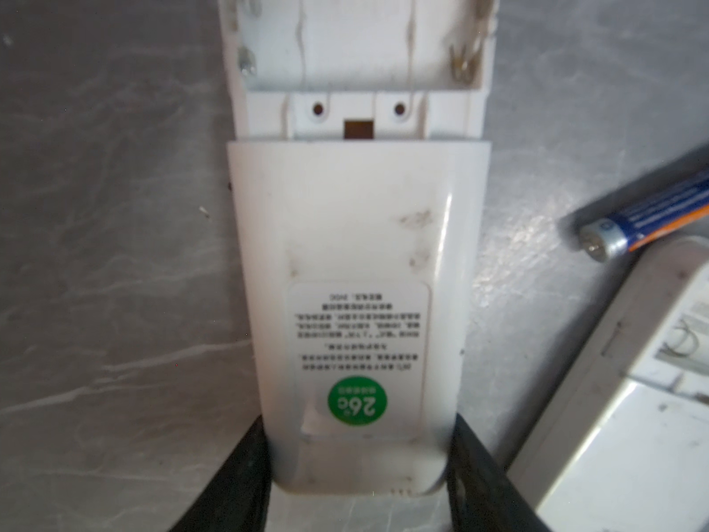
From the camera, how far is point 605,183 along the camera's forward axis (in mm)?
76

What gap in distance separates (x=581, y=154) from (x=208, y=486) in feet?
0.380

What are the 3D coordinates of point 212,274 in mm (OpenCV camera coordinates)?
(-40, 2, 85)

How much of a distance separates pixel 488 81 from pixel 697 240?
66mm

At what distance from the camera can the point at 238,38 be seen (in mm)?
61

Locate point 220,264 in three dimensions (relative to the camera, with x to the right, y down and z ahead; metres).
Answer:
(-0.037, -0.001, 0.084)

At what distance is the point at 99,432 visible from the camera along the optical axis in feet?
0.337

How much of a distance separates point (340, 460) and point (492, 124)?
0.091 m

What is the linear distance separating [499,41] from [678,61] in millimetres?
43

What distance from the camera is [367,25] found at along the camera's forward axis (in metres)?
0.062

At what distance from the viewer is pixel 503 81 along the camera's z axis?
2.72 inches

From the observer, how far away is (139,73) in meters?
0.069

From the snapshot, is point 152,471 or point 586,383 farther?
point 152,471

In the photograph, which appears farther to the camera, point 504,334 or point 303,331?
point 504,334

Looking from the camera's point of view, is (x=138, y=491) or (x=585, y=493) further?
(x=138, y=491)

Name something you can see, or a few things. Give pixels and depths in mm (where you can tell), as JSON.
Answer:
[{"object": "remote", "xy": [359, 257]}, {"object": "blue battery", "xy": [686, 197], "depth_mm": 69}]

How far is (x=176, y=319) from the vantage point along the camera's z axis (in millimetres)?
89

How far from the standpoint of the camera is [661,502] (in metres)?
0.088
